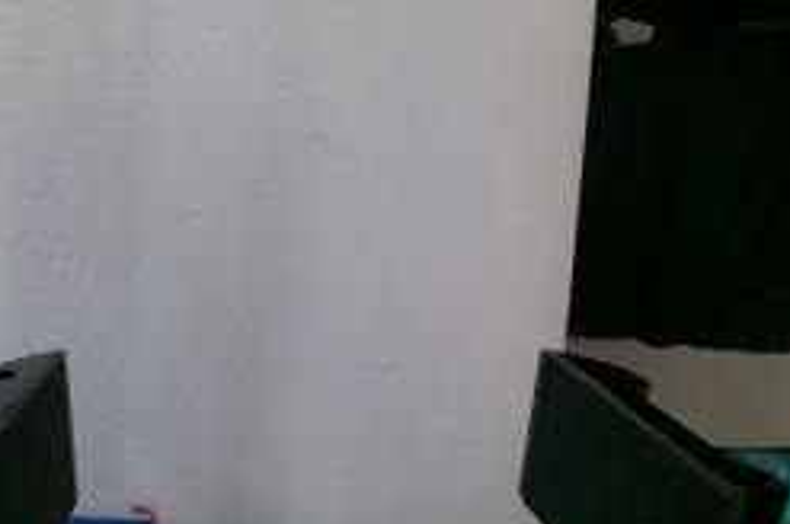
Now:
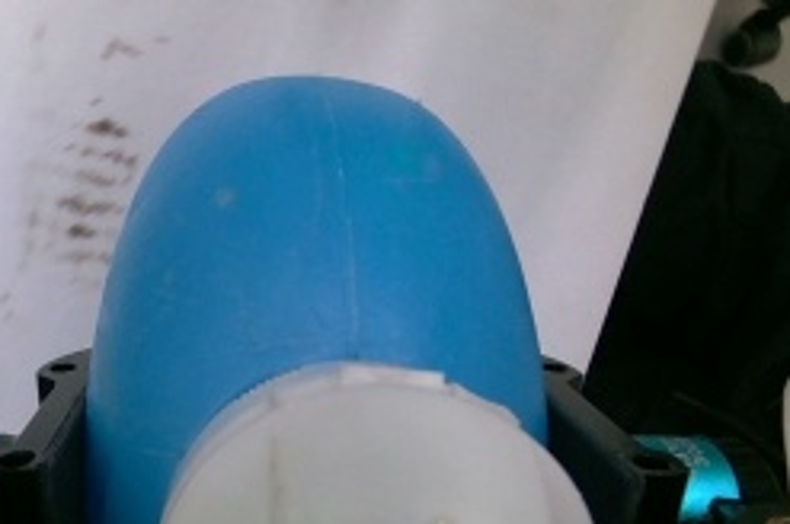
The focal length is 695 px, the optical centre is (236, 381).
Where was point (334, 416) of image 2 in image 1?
moved
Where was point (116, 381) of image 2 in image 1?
moved
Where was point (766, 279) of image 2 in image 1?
out of view
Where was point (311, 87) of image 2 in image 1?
moved
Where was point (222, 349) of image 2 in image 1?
moved
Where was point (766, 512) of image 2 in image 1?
on the gripper
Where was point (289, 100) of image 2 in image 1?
moved
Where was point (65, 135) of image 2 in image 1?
out of view
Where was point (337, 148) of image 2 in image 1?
out of view
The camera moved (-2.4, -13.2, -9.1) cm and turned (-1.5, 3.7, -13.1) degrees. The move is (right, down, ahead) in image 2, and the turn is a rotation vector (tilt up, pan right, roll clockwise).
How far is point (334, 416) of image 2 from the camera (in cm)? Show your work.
Same point in image 1: it moved, so can't triangulate
Estimated depth ≈ 6.1 cm
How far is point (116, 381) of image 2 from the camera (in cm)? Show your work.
Same point in image 1: it moved, so can't triangulate
Estimated depth ≈ 8.4 cm
